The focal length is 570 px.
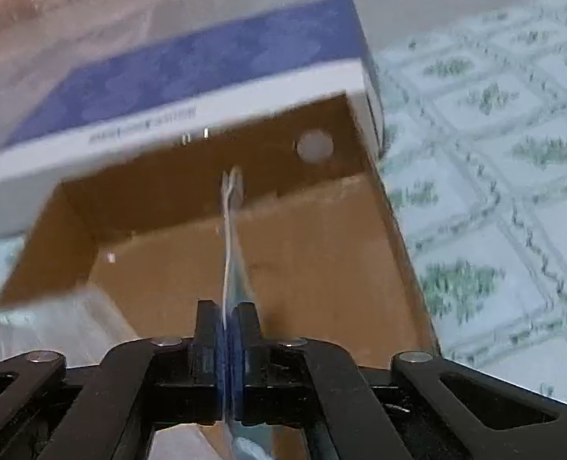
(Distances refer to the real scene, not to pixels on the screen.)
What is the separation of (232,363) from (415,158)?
0.30m

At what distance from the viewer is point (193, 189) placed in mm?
394

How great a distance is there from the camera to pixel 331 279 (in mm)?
321

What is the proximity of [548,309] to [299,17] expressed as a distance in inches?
15.89

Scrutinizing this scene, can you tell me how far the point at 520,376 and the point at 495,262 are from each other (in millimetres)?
75

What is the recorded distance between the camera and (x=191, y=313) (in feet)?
1.09

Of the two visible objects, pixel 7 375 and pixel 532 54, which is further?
pixel 532 54

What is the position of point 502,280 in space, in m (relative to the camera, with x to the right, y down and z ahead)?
(0.113, 0.027, 0.279)

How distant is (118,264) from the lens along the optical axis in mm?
393

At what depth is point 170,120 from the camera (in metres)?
0.42

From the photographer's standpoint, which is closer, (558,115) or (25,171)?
(558,115)

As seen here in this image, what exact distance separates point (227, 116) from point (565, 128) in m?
0.24

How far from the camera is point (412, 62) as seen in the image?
0.52 m

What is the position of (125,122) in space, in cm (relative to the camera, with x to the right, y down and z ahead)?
(-12.9, -8.8, 44.9)

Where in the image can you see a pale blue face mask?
(232,262)

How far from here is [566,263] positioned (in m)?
0.27

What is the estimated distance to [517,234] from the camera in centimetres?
30.0
